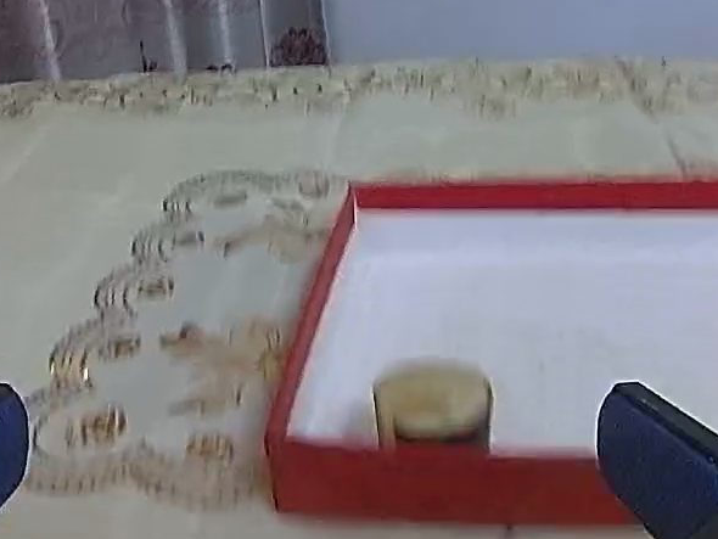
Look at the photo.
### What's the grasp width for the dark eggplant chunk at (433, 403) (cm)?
3.5 centimeters

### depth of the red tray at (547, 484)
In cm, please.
24.2 centimeters

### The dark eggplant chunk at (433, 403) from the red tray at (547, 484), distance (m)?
0.042 meters

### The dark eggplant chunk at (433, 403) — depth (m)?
0.262 meters

